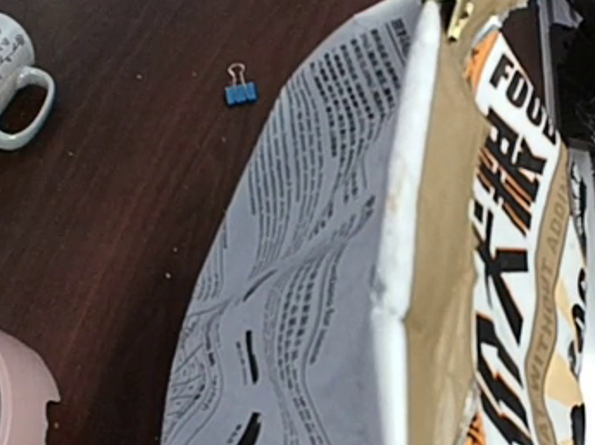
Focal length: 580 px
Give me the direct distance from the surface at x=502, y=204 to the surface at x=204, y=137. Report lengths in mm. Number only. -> 333
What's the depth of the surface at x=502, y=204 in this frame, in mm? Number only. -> 203
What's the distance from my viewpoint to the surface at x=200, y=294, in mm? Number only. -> 269
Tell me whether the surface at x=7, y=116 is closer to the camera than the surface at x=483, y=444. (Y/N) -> N.
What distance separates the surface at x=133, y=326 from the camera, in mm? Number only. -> 386
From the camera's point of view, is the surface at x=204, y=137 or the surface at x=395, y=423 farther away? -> surface at x=204, y=137
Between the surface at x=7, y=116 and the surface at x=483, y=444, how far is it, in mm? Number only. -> 539
